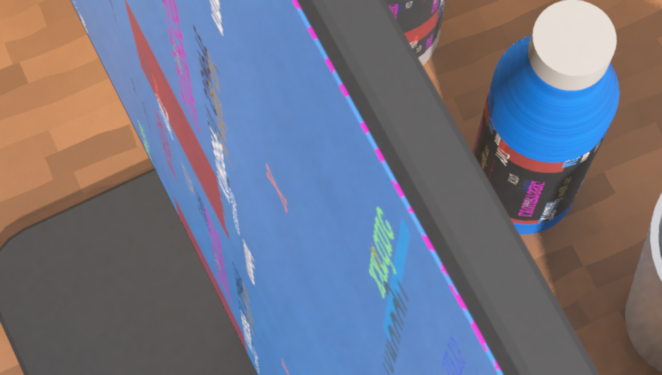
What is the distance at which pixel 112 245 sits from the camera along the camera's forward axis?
0.683 metres

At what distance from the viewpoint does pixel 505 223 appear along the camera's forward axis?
0.592 ft

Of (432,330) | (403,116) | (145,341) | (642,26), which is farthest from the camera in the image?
(642,26)

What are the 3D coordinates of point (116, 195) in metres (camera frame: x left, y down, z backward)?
(0.094, 0.004, -0.691)

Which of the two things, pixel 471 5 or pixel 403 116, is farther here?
pixel 471 5

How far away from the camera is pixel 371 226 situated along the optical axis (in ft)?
0.713

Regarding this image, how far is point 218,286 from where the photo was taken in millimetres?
535

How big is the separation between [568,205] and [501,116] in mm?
95

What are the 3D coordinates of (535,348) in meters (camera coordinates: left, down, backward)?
(-0.023, 0.018, -0.175)

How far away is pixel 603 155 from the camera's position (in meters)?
0.710

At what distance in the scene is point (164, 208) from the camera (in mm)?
689

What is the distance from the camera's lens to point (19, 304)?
673 mm

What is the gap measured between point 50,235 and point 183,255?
0.059 m

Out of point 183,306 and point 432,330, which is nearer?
point 432,330

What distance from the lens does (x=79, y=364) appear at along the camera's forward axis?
66.5cm

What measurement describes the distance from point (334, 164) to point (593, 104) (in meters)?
0.374

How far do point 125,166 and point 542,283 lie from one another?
541mm

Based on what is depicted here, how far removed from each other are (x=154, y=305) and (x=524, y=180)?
0.550 ft

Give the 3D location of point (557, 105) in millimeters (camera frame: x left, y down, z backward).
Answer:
(-84, -30, -579)

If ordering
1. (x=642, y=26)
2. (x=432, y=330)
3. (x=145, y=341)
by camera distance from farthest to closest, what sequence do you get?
(x=642, y=26)
(x=145, y=341)
(x=432, y=330)

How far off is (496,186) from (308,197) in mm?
404

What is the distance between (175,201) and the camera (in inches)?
21.71
